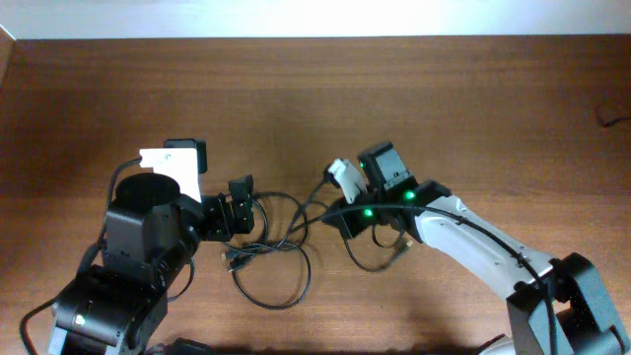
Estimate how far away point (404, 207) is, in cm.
61.0
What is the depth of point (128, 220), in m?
0.394
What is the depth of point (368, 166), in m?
0.684
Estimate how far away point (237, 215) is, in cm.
55.3
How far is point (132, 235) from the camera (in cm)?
40.2
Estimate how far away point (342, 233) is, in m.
0.755
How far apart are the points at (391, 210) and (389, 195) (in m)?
0.032
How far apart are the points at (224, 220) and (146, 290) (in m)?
0.128
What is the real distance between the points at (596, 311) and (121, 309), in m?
0.446
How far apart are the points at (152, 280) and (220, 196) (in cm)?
13.0
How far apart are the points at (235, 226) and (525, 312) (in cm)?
33.5
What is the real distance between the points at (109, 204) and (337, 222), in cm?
47.6
